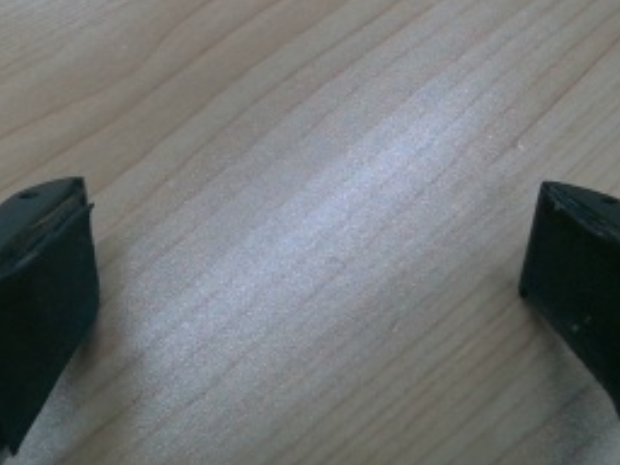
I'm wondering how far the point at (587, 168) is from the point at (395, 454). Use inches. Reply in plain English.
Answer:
Looks like 3.0 inches.
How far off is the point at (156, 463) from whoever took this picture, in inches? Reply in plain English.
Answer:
3.5 inches from the camera.
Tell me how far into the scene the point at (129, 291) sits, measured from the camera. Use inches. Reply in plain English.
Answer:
I'd say 3.9 inches.
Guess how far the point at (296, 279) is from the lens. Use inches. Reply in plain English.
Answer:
4.1 inches, roughly.
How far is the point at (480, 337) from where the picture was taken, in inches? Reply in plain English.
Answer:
Estimated at 4.1 inches.
